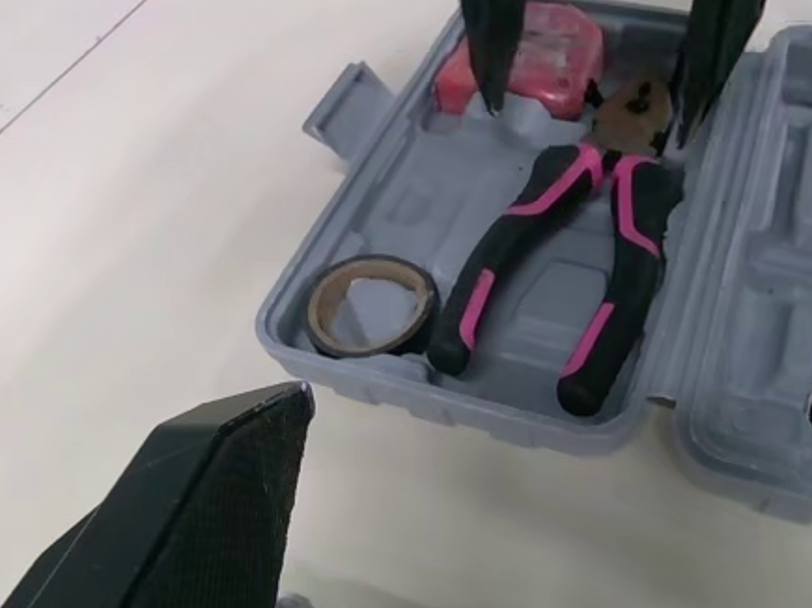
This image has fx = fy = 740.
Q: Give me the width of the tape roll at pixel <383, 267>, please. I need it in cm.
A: My estimate is 4.2 cm.
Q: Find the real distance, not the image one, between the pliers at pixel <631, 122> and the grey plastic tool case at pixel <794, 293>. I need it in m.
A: They're about 0.089 m apart.
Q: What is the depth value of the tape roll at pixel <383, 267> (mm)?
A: About 246 mm.
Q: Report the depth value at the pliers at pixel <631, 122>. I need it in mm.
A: It's 271 mm away.
